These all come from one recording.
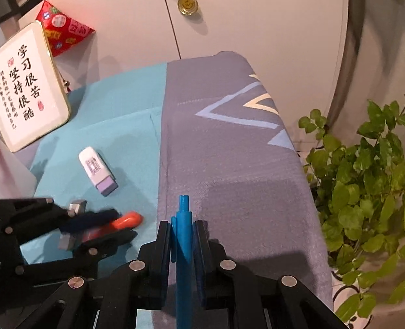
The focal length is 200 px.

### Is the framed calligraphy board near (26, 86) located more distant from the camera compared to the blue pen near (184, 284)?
Yes.

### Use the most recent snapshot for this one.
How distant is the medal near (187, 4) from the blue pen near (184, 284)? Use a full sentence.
distance from the blue pen near (184, 284) to the medal near (187, 4) is roughly 57.1 cm

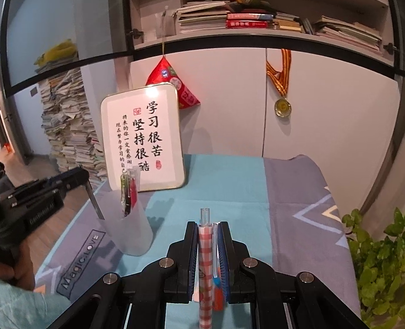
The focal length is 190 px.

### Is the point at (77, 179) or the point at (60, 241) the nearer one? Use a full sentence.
For the point at (77, 179) versus the point at (60, 241), closer to the camera is the point at (77, 179).

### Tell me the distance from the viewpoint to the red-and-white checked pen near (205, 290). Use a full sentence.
From where the picture was taken, the red-and-white checked pen near (205, 290) is about 10.6 cm away.

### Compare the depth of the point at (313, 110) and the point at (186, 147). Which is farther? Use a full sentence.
Of the point at (313, 110) and the point at (186, 147), the one with the larger depth is the point at (186, 147).

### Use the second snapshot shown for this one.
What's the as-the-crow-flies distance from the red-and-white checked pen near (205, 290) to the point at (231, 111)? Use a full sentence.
As the crow flies, the red-and-white checked pen near (205, 290) to the point at (231, 111) is 59.8 cm.

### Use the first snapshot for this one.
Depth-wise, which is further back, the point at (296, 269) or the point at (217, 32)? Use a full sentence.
Between the point at (296, 269) and the point at (217, 32), the one lying at greater depth is the point at (217, 32).

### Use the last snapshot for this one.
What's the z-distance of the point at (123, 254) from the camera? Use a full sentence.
The camera is separated from the point at (123, 254) by 27.6 cm.

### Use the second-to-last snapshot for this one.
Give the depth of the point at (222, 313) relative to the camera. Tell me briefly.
The point at (222, 313) is at a depth of 12.3 cm.

